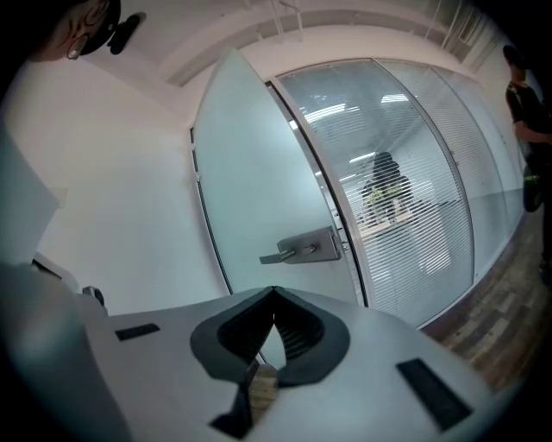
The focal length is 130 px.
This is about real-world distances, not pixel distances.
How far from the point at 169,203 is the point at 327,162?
1.036 m

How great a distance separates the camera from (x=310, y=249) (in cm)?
30.4

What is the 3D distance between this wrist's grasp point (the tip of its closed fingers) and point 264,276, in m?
0.448

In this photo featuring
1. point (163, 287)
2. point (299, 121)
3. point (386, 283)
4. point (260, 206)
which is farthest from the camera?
point (299, 121)

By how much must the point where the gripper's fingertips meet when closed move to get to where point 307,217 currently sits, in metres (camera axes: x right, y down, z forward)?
(0.085, -0.061, 0.205)

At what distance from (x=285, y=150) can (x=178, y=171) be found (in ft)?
3.232

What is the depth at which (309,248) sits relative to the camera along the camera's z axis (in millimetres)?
306

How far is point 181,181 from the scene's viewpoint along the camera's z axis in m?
0.870

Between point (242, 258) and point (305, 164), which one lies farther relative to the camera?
point (242, 258)

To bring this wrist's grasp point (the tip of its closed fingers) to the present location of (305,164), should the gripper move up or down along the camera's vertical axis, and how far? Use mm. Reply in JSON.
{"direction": "up", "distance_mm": 184}

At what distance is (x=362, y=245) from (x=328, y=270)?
1.612 feet

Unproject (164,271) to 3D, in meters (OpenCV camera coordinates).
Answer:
(-0.607, 0.274, 0.555)

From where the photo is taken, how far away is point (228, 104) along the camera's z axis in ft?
1.563

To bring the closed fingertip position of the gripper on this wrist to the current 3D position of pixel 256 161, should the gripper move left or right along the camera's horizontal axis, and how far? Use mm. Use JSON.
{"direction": "left", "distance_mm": 57}

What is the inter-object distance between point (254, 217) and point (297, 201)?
20.7 centimetres

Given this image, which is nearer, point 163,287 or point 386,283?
point 163,287

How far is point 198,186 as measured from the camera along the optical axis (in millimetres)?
963

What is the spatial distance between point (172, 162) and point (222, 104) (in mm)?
628

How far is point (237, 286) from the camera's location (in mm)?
775

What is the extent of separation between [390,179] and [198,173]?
4.521 ft

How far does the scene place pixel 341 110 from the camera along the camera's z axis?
0.679m

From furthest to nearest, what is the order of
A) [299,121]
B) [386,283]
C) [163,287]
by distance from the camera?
1. [299,121]
2. [386,283]
3. [163,287]

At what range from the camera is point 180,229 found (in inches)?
29.82

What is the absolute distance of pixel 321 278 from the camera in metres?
0.317

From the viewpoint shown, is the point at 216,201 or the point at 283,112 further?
the point at 216,201

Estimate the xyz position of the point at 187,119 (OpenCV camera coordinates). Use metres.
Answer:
(-0.947, -1.094, 1.024)

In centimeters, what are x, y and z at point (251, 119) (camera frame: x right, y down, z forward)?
(-8.6, -35.9, 38.7)
